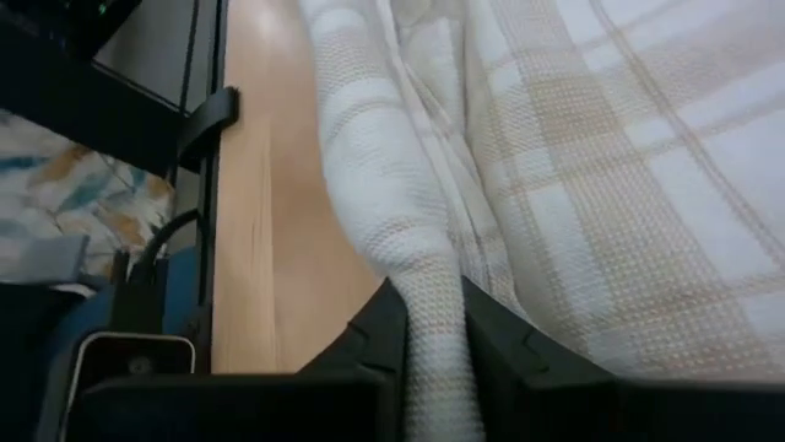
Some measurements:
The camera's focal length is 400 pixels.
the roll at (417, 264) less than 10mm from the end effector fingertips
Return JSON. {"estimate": false}
